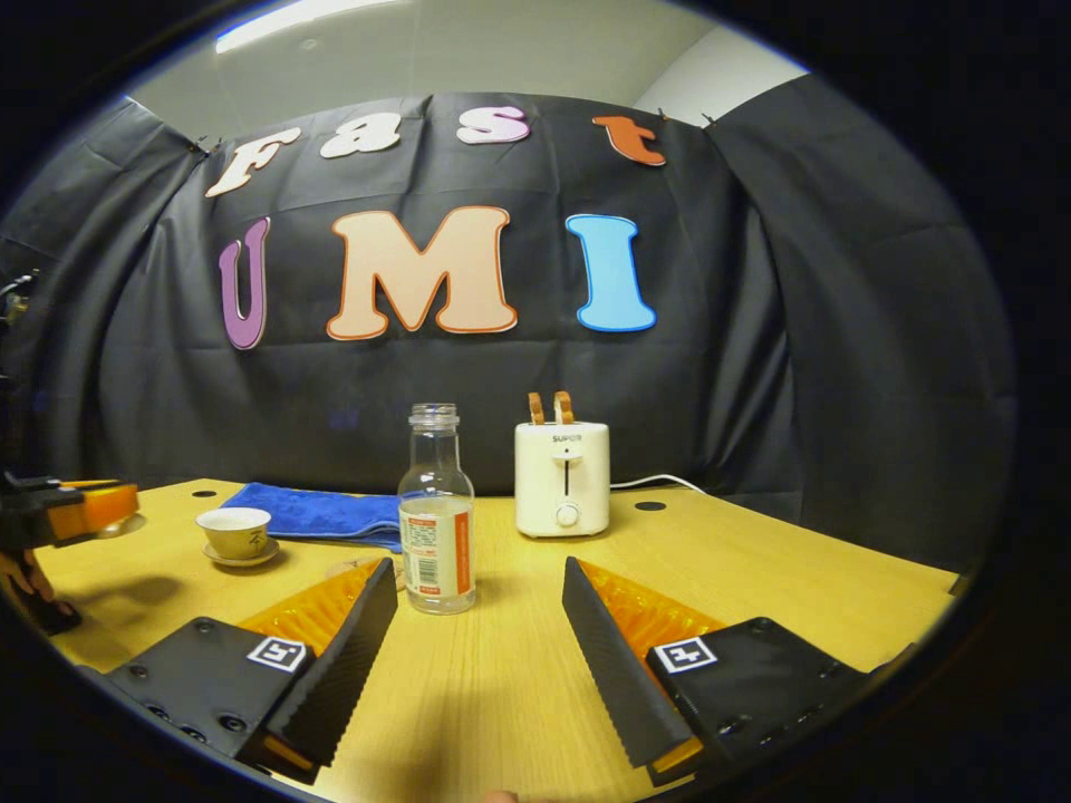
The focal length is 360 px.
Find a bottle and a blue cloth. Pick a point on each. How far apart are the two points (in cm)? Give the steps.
Bottle: pixel (433, 492), depth ≈ 26.5 cm
Blue cloth: pixel (314, 514), depth ≈ 44.5 cm
Difference in the image plane ≈ 22.7 cm
Depth difference = 44.5 - 26.5 = 18.0 cm
Straight-line distance = √(difference in the image plane² + depth difference²) = √(22.7² + 18.0²) = 29.0 cm
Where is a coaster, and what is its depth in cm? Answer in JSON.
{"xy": [275, 544], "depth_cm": 33.7}
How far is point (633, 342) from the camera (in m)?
0.655
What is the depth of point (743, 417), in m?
0.646
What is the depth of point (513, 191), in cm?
65.2
